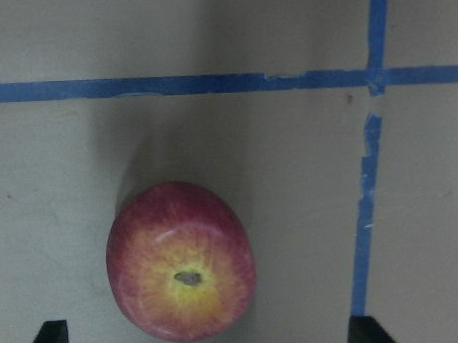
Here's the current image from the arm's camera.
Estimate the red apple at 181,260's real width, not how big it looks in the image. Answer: The red apple at 181,260: about 6.9 cm.
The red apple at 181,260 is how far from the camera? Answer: Its depth is about 21.1 cm.
